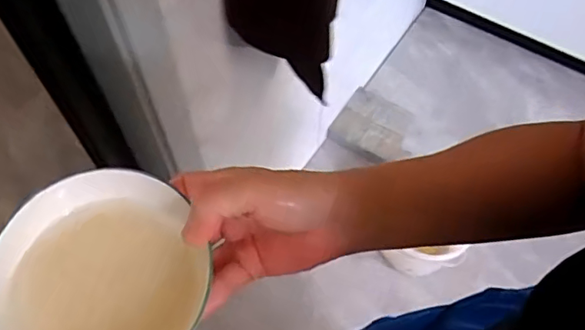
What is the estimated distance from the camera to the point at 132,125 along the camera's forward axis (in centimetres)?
79.3

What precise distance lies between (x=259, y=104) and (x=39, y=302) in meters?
1.196

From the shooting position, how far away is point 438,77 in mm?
1679

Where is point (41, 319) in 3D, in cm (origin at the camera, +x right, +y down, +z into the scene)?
(-14.8, 9.1, 31.2)

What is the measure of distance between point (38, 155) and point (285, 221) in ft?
4.952

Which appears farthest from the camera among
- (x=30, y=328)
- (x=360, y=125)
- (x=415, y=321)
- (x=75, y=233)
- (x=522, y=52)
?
(x=522, y=52)

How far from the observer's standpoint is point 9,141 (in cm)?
159.1

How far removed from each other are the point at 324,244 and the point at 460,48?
1557 millimetres

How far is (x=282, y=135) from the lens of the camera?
5.166ft

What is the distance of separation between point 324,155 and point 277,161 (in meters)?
0.142

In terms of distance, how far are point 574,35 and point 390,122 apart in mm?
748

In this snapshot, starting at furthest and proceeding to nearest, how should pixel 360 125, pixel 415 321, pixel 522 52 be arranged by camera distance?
pixel 522 52 → pixel 360 125 → pixel 415 321

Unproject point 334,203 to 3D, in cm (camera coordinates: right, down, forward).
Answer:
(2.5, 2.3, 32.4)

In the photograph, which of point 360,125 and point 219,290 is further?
point 360,125

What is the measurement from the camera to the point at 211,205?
0.313 m

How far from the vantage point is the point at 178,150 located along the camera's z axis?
0.853 m

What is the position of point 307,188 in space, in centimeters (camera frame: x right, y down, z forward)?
(0.9, 1.5, 32.6)

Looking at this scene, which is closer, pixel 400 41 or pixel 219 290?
pixel 219 290

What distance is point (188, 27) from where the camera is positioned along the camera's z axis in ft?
4.176

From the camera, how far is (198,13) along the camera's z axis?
1.247 metres

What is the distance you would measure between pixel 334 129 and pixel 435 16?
0.589m

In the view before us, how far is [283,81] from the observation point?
4.701 feet

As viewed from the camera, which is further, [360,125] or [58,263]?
[360,125]
